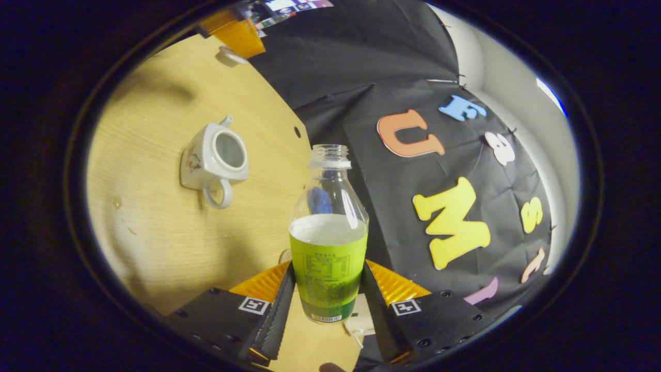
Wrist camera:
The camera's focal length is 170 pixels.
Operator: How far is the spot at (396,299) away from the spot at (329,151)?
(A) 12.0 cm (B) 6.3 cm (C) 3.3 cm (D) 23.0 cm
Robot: (A) 12.0 cm
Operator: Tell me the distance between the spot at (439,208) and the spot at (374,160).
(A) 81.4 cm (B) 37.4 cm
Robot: (B) 37.4 cm
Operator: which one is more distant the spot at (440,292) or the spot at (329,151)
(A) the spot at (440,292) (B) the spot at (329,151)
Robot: (B) the spot at (329,151)
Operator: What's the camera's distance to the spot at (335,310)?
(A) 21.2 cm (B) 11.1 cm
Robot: (B) 11.1 cm
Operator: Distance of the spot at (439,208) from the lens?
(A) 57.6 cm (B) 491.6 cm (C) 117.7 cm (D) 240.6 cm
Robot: (A) 57.6 cm
